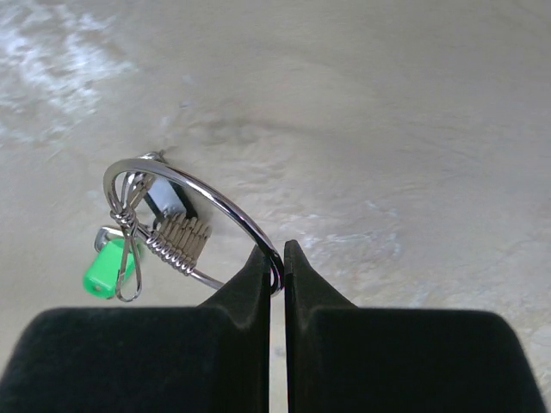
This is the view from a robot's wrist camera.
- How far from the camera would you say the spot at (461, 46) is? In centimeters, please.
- 18.9 centimetres
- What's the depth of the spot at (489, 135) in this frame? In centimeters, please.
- 21.3 centimetres
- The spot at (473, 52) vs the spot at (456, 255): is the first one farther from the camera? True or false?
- false
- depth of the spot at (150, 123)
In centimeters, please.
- 18.4 centimetres
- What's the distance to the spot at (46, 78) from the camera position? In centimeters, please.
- 16.9 centimetres
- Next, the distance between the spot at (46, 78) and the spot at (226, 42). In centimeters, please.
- 9.3 centimetres
